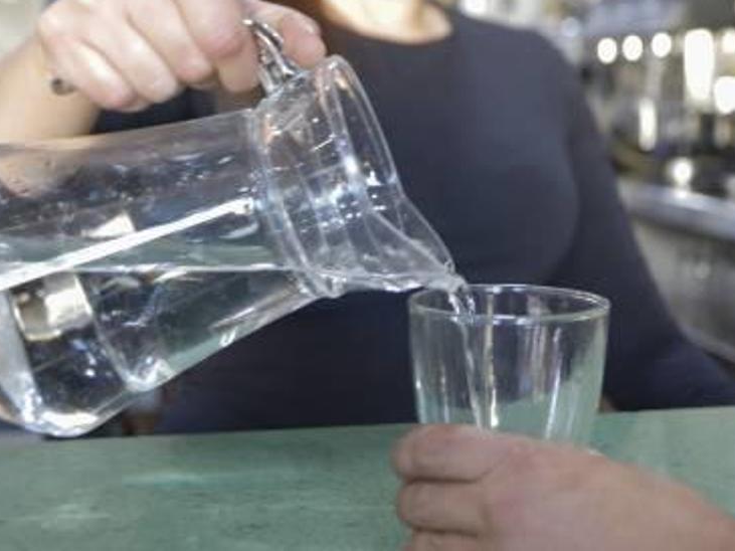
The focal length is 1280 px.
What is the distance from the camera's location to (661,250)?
291 cm

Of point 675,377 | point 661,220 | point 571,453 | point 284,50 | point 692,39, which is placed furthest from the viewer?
point 692,39

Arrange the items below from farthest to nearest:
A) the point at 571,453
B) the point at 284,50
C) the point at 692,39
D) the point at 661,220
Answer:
the point at 692,39, the point at 661,220, the point at 284,50, the point at 571,453

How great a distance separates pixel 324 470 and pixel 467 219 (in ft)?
1.37

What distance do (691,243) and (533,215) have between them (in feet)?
5.98

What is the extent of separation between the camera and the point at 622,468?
0.43m

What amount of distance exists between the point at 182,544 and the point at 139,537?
0.08 ft

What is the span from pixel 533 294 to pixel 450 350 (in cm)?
7

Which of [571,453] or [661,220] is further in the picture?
[661,220]

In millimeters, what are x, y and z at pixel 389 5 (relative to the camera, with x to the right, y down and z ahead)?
(19, -228, 1088)

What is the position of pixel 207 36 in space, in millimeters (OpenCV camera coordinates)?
(-73, -109, 596)

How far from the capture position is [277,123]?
60 cm

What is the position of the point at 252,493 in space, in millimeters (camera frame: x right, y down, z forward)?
(-53, 102, 606)

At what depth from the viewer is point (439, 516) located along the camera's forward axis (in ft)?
1.40

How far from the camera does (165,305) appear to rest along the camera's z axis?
0.63 meters

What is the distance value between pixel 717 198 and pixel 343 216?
2020 millimetres

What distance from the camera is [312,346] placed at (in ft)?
3.23

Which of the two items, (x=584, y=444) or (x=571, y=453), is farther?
(x=584, y=444)

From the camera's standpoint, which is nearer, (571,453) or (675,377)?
(571,453)

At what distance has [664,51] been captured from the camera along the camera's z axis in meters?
3.28

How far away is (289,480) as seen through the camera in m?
0.63

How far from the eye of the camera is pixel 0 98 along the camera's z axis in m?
0.78

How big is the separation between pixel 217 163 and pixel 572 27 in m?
3.45
